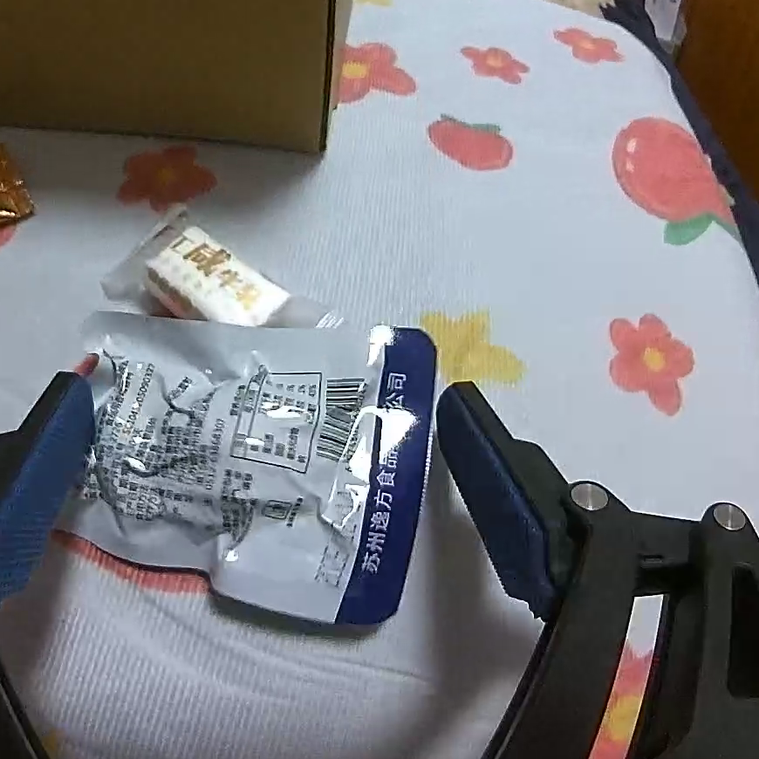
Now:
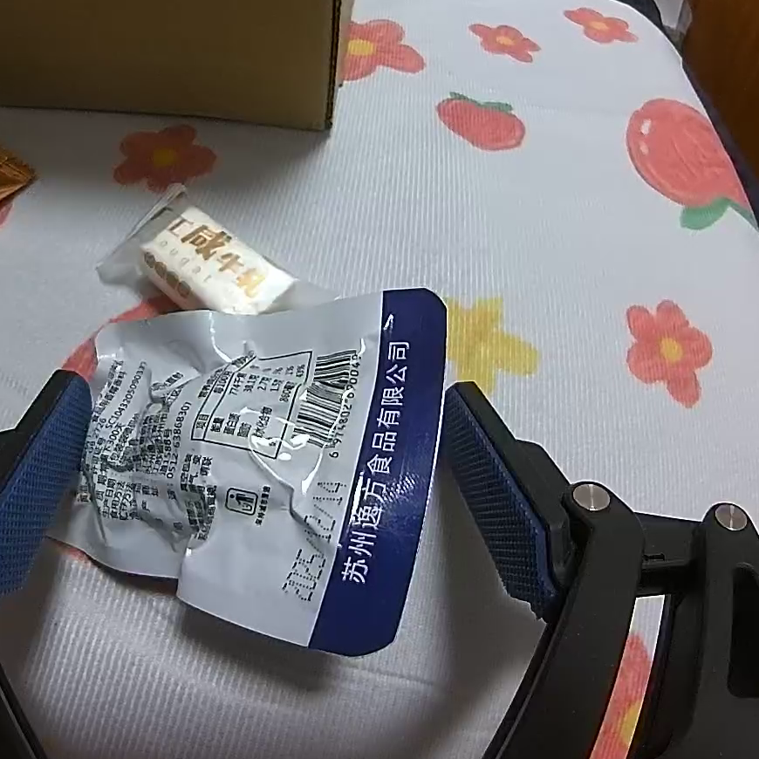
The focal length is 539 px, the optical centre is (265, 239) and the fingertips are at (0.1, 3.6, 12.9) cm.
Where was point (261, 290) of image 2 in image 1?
[259, 304]
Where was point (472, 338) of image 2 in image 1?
[460, 349]
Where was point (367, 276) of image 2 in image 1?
[359, 292]
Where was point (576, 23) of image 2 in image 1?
[564, 43]
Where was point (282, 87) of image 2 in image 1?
[278, 112]
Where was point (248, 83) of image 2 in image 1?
[246, 108]
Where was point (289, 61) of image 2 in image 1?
[285, 88]
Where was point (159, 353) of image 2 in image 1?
[164, 356]
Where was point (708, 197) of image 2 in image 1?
[692, 213]
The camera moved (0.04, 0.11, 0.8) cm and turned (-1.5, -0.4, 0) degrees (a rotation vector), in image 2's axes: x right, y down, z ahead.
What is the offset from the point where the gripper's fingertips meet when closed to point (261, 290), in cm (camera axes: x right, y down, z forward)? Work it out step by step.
In image 1: (259, 304)
Lens distortion: small
Corrected for the turn = (259, 304) rotated by (1.5, 0.4, 0) degrees = (263, 290)
Shift in x = 263 - 261 = 2 px, too small to triangulate
Depth ~ 12.6 cm
Right of the camera = (x - centre x) * depth / focal length = (261 - 265) * 12.6 / 539 = -0.1 cm
Down from the camera = (y - centre y) * depth / focal length = (290 - 239) * 12.6 / 539 = 1.2 cm
Offset = (right, down, depth) - fingertips = (-0.1, 1.2, 12.6) - (0.1, 3.6, 12.9) = (-0.2, -2.4, -0.3) cm
Between the fingers? no
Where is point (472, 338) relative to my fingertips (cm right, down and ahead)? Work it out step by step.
In image 1: (460, 349)
Lens distortion: small
Corrected for the turn = (460, 349) rotated by (1.5, 0.4, 0) degrees = (463, 335)
Shift in x = 463 - 472 = -9 px, too small to triangulate
Depth ~ 13.0 cm
Right of the camera ~ 5.3 cm
Down from the camera ~ 2.5 cm
Offset = (right, down, depth) - fingertips = (5.3, 2.5, 13.0) - (0.1, 3.6, 12.9) = (5.2, -1.1, 0.1) cm
Between the fingers? no
